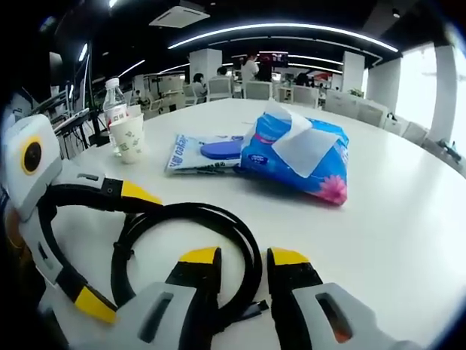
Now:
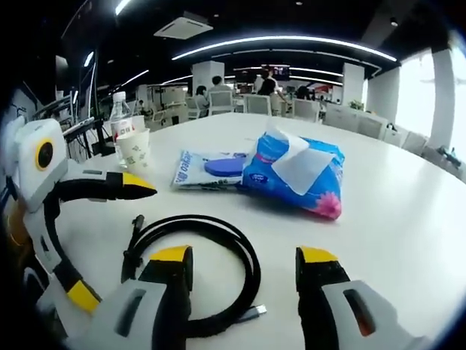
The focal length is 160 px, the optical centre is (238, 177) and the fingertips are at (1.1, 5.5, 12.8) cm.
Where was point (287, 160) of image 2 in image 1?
[289, 140]
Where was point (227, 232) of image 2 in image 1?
[225, 219]
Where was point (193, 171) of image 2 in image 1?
[189, 155]
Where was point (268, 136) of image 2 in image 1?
[268, 116]
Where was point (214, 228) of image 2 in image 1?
[212, 216]
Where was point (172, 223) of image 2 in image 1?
[167, 211]
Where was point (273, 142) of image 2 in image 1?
[274, 121]
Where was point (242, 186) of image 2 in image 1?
[240, 169]
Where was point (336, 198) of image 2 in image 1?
[342, 182]
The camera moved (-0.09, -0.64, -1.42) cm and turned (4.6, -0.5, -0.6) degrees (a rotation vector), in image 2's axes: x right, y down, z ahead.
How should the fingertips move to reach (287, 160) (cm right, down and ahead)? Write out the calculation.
Same point in image 1: (289, 140)
Lens distortion: small
Corrected for the turn = (289, 140) rotated by (-4.6, 0.5, 0.6) degrees = (290, 154)
Shift in y = 154 - 160 = -6 px, too small to triangulate
Estimated depth ~ 17.9 cm
Right of the camera ~ 5.8 cm
Down from the camera ~ -2.0 cm
Offset = (right, down, depth) - fingertips = (5.8, -2.0, 17.9) - (1.1, 5.5, 12.8) = (4.7, -7.5, 5.1) cm
Would closing now pinch that exact spot? no
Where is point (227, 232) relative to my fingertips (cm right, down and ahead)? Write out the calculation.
Same point in image 1: (225, 219)
Lens distortion: small
Corrected for the turn = (225, 219) rotated by (-4.6, 0.5, 0.6) degrees = (226, 233)
Shift in x = 226 - 227 = -1 px, too small to triangulate
Estimated depth ~ 15.7 cm
Right of the camera ~ -1.1 cm
Down from the camera ~ 5.7 cm
Offset = (right, down, depth) - fingertips = (-1.1, 5.7, 15.7) - (1.1, 5.5, 12.8) = (-2.2, 0.2, 2.9) cm
Would closing now pinch that exact spot? no
